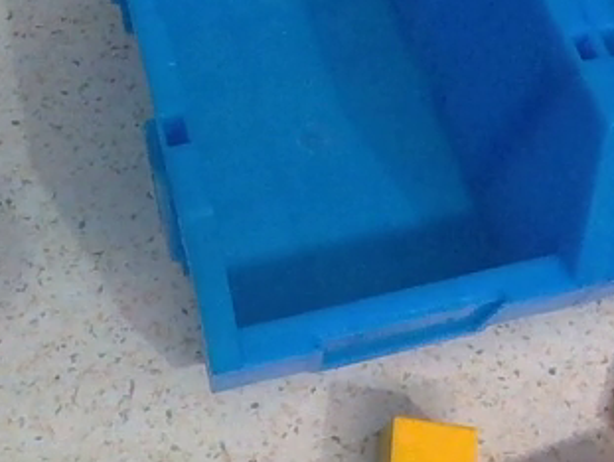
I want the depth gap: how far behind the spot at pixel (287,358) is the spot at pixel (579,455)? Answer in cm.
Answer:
roughly 5 centimeters
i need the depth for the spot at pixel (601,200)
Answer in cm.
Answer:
roughly 28 centimeters
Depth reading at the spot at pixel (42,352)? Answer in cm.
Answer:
roughly 32 centimeters
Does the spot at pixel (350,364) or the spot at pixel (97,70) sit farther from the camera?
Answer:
the spot at pixel (97,70)
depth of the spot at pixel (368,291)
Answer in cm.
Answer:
roughly 34 centimeters
